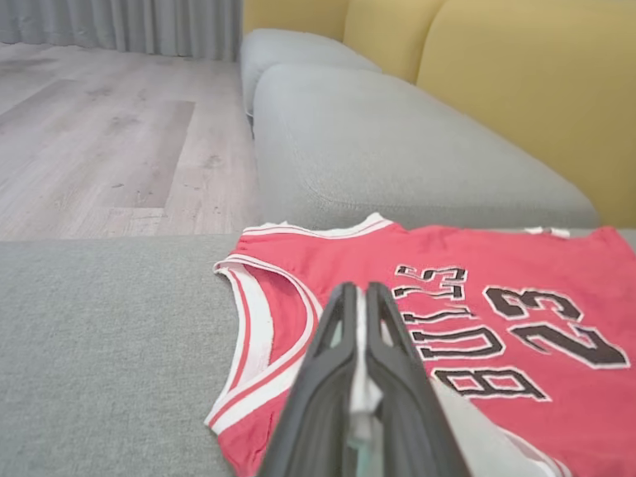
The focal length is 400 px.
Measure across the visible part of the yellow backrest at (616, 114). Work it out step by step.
Actual span ≈ 42.0 cm
Endpoints: (601, 214), (635, 0)
Apparent span = √((635 - 601)² + (214 - 0)²) = 217 px
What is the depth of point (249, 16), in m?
2.442
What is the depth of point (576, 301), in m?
0.340
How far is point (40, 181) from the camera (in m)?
1.163
